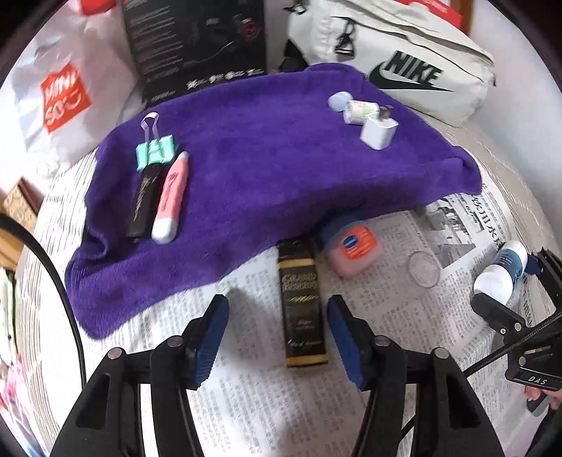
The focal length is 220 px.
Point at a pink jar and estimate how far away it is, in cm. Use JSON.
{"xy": [350, 246], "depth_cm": 12.1}
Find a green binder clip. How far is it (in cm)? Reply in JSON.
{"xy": [158, 149], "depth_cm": 17.0}
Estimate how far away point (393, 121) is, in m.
0.16
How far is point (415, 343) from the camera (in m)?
0.10
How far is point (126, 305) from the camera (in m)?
0.11
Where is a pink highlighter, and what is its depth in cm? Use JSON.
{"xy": [164, 229], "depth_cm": 13.1}
